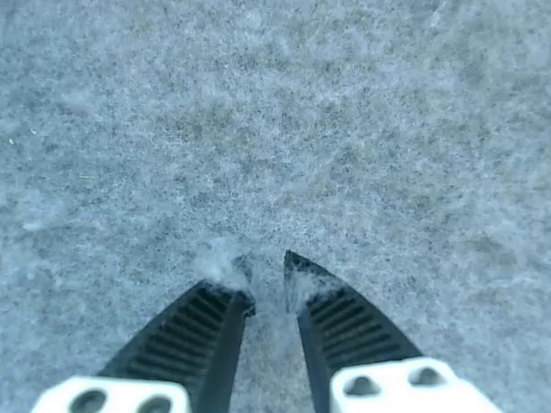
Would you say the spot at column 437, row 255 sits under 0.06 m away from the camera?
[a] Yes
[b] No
[b]
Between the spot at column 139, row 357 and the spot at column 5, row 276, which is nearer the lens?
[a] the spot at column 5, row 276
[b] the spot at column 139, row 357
[b]
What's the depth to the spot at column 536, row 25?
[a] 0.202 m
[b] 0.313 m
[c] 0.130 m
[c]
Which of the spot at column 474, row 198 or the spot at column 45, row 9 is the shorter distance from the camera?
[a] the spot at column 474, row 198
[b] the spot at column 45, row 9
[a]
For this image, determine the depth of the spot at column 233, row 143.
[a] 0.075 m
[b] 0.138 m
[b]
